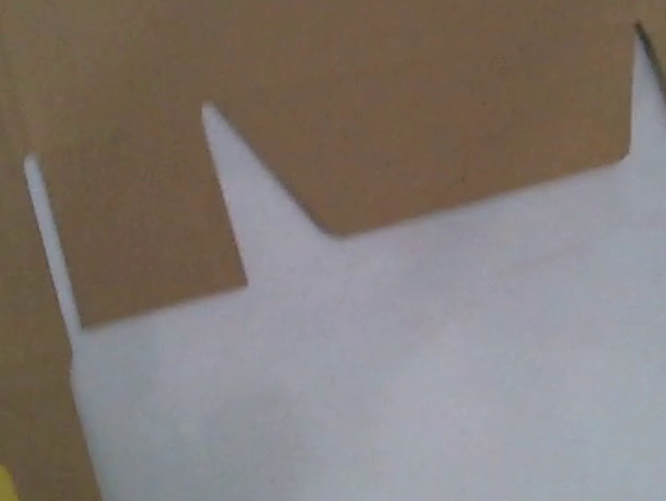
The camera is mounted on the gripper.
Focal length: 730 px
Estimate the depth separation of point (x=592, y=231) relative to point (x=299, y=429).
3.8 cm
